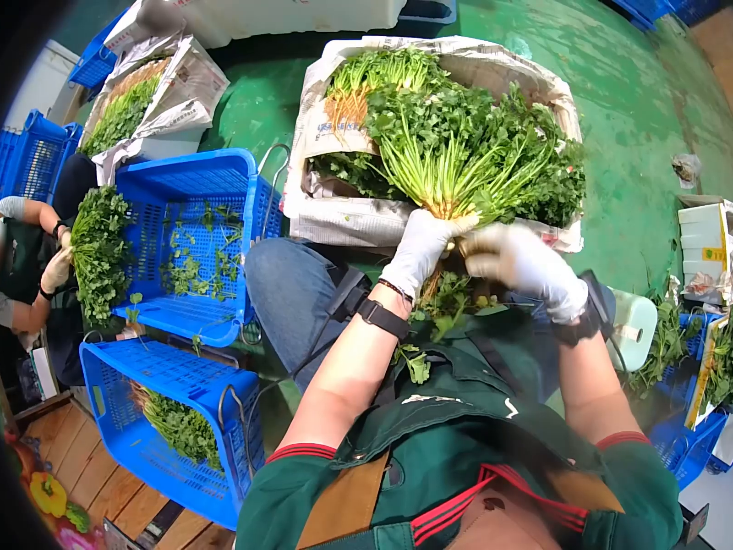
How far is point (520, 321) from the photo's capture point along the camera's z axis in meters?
0.476

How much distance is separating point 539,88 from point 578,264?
0.594m

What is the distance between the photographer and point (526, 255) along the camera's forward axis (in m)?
0.250

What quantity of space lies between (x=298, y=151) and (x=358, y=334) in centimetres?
36.7

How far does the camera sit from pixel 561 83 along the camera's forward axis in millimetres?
434

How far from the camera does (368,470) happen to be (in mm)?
162

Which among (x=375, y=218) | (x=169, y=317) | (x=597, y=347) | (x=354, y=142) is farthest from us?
(x=169, y=317)

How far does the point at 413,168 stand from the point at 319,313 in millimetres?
234

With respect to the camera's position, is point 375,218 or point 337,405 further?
point 375,218

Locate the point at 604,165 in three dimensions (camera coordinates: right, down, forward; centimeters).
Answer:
(87.0, -43.0, 71.7)

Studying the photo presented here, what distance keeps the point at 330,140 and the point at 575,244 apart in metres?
0.506

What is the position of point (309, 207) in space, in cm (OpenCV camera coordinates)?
(-10.5, -12.1, 49.6)

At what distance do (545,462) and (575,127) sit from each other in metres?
0.649

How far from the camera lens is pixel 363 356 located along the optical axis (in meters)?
0.312

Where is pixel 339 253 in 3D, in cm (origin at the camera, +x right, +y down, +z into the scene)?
(-6.6, -5.1, 68.1)

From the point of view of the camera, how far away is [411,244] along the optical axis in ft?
1.120

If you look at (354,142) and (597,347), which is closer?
(597,347)

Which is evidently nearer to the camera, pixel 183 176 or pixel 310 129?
pixel 310 129

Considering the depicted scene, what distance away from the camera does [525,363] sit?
39.8 centimetres

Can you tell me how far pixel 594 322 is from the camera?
0.232 metres

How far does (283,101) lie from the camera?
82.4cm

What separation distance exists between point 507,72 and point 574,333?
0.598 metres

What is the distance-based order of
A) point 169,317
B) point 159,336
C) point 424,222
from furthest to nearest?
point 159,336 → point 169,317 → point 424,222
